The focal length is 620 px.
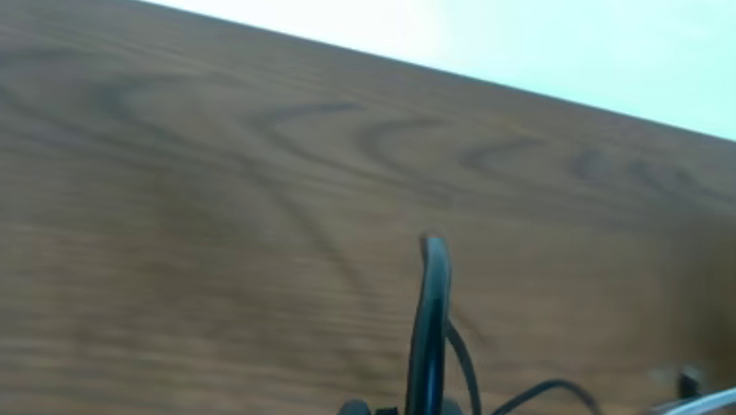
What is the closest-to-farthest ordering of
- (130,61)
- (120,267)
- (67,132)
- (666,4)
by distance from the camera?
(120,267) < (67,132) < (130,61) < (666,4)

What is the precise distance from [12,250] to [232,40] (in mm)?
244

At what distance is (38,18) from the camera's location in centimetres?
46.5

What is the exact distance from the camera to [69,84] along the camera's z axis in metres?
0.45

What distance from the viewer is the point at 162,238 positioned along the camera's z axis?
42.0cm

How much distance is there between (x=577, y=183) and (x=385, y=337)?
289 mm

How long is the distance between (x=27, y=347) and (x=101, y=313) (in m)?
0.04

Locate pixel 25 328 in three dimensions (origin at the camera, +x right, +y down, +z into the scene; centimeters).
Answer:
(-19.6, 6.9, 36.2)

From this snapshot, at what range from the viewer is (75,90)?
449 mm

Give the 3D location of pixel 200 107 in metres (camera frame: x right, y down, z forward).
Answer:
(-0.128, -0.077, 0.483)

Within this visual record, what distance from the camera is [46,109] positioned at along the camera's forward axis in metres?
0.43

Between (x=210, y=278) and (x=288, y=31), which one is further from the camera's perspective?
(x=288, y=31)

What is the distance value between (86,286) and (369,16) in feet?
1.06

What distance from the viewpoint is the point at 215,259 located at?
42.8 cm

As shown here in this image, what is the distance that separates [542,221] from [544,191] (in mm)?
37

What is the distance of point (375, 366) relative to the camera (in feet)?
1.43

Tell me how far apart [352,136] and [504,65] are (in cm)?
19.5

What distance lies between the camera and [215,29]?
0.53m

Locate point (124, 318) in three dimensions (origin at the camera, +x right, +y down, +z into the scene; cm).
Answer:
(-14.9, 6.8, 38.6)

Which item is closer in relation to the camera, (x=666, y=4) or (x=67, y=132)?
(x=67, y=132)

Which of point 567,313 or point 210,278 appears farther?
point 567,313

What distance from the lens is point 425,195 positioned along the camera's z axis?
1.742ft

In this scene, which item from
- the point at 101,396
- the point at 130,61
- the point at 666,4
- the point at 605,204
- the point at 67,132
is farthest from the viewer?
the point at 605,204
